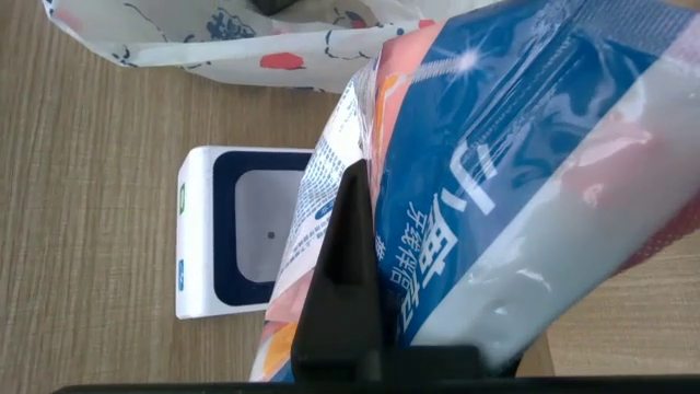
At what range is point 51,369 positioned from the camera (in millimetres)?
174

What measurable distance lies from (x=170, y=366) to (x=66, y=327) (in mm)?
55

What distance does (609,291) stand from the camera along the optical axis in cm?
28.7

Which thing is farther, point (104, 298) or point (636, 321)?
point (636, 321)

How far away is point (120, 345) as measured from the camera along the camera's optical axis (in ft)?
0.62

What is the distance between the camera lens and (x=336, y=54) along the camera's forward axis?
0.785ft

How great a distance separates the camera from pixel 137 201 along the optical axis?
0.697 feet

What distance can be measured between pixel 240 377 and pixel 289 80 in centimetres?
20.6

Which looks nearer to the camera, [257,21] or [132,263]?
[132,263]

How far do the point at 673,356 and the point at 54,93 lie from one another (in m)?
0.44

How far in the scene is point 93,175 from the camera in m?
0.20

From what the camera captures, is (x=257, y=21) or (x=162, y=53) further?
(x=257, y=21)

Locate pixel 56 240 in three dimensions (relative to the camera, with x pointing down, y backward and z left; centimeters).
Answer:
(2.4, -18.9, 15.4)

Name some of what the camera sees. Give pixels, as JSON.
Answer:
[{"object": "packet", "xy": [525, 164]}]

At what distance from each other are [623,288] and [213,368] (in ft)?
1.01

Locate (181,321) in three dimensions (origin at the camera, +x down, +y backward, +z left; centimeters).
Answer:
(7.3, -20.6, 9.6)

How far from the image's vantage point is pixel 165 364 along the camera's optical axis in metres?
0.20

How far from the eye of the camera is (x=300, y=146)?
0.28 m
